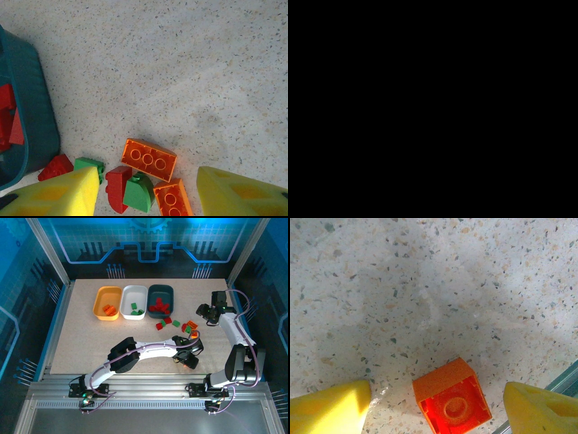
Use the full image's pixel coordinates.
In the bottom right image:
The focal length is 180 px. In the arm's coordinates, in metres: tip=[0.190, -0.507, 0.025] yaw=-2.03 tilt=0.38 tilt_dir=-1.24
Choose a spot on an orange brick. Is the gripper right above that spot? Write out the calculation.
Orange brick: at (452, 402)
Where the gripper would land: (436, 390)
Gap right in the picture ≈ 0.007 m
Gap up in the picture ≈ -0.005 m
Picture right, in the arm's axes = (cos(yaw), sin(yaw)) = (cos(-2.03), sin(-2.03)) = (-0.443, -0.896)
Picture up, in the arm's axes = (-sin(yaw), cos(yaw)) = (0.896, -0.443)
Move = gap right × picture right + gap up × picture up = 0.007 × (-0.443, -0.896) + (-0.005) × (0.896, -0.443) = (-0.008, -0.004) m
Goal = tip + move = (0.190, -0.507) + (-0.008, -0.004) = (0.182, -0.511) m
Distance to move = √((-0.008)² + (-0.004)²) = 0.009 m
Lined up (within 0.02 m)? 0.009 < 0.02, so yes
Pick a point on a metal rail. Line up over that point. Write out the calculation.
Metal rail: at (564, 377)
Where the gripper would land: (436, 390)
Gap right in the picture ≈ 0.101 m
Gap up in the picture ≈ -0.012 m, after correcting for the viewing angle (in raw pixels, the point is above the landing spot)
Picture right, in the arm's axes = (cos(yaw), sin(yaw)) = (cos(-2.03), sin(-2.03)) = (-0.443, -0.896)
Picture up, in the arm's axes = (-sin(yaw), cos(yaw)) = (0.896, -0.443)
Move = gap right × picture right + gap up × picture up = 0.101 × (-0.443, -0.896) + (-0.012) × (0.896, -0.443) = (-0.055, -0.085) m
Goal = tip + move = (0.190, -0.507) + (-0.055, -0.085) = (0.135, -0.592) m
Distance to move = √((-0.055)² + (-0.085)²) = 0.101 m
Lined up to begin with (within 0.02 m)? 0.101 ≥ 0.02, so no
